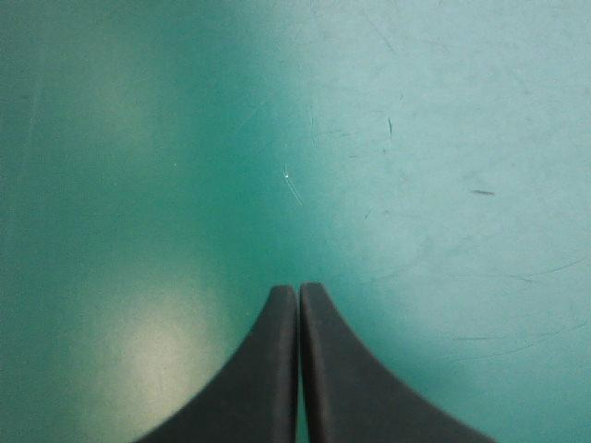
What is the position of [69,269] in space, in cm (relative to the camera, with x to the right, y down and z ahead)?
(-11.2, 3.5, 23.2)

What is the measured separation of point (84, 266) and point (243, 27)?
0.493 ft

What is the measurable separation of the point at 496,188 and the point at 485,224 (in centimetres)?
1.8

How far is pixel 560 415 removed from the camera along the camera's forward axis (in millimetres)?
194

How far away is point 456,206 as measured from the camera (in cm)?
21.7

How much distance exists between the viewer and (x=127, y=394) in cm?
21.7

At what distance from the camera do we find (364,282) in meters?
0.215

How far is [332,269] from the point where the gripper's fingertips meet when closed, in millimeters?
99

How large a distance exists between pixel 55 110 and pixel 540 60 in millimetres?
252

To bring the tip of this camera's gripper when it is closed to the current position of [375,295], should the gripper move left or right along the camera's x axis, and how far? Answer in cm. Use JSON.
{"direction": "right", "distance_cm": 3.7}

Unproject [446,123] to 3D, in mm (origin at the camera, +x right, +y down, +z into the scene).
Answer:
(76, -37, 226)

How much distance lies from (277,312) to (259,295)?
123 mm

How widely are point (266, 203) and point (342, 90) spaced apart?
0.230ft

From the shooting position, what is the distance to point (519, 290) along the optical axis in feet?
0.676

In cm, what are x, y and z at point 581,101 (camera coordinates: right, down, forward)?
(13.8, -4.6, 22.0)

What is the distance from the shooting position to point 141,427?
21.3 cm

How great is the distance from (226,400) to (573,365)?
7.38 inches

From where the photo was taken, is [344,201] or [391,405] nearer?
[391,405]

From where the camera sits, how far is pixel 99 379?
0.220 m

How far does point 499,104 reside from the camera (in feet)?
0.736

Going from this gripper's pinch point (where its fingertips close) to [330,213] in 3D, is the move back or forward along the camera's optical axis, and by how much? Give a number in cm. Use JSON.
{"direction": "forward", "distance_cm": 10.3}

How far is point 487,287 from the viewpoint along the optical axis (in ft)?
0.682

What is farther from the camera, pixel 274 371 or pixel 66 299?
pixel 66 299

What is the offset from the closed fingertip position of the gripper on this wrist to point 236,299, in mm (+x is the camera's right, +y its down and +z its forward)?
(-28, 17, 100)

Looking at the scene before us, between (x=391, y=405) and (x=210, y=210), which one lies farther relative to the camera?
(x=210, y=210)
